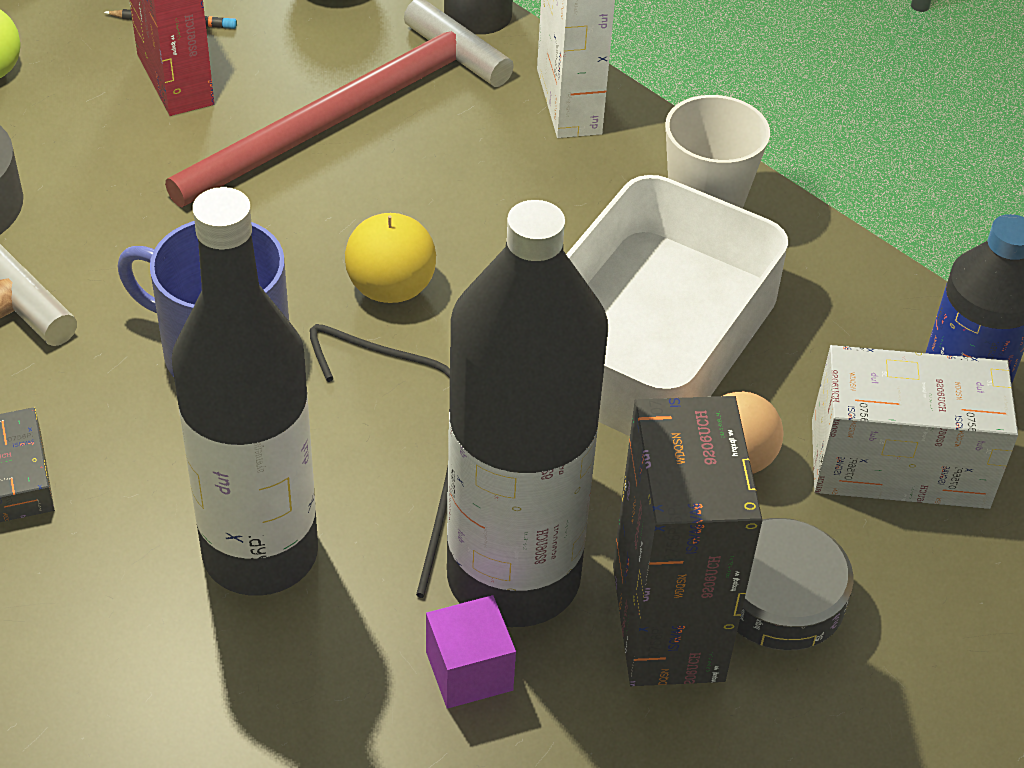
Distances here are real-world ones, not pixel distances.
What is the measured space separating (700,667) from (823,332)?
1.077ft

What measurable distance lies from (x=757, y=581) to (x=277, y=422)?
12.63 inches

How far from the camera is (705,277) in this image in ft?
4.432

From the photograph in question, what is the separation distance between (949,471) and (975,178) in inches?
50.73

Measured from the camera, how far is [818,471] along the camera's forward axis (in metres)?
1.207

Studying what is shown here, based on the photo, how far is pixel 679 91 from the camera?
2.490 m

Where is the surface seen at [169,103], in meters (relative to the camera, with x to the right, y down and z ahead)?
(-0.278, -0.228, 1.449)

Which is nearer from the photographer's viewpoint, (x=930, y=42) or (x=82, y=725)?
(x=82, y=725)

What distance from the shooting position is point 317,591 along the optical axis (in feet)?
3.768

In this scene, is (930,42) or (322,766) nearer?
(322,766)

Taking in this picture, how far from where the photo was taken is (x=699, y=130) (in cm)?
138.6

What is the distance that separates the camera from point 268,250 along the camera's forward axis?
4.118 feet

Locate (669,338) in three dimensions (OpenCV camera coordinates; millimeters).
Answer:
(115, -33, 1307)

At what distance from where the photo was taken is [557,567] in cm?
110.1

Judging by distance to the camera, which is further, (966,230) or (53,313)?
(966,230)

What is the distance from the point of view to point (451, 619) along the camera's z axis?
3.562 feet

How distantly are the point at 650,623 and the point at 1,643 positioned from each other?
405 mm
